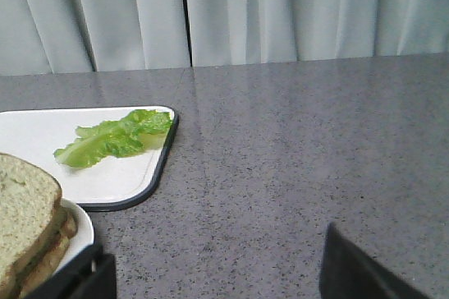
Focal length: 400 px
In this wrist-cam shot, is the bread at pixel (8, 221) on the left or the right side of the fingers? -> Pretty sure it's left.
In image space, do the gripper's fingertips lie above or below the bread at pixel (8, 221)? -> In the camera image, the gripper's fingertips are below the bread at pixel (8, 221).
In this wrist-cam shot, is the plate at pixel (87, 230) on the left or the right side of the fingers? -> Pretty sure it's left.
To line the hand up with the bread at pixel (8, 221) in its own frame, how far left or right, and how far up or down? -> Go 17.0 cm to the left and 9.7 cm down.
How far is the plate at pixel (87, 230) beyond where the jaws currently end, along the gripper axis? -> 22.8 cm from the fingertips.
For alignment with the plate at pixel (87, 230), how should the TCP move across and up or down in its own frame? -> In the gripper frame, pointing the fingers straight at the plate at pixel (87, 230) calls for a shift of 11.5 cm to the left and 12.2 cm down.
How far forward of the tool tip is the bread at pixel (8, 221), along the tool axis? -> Looks like 20.1 cm.
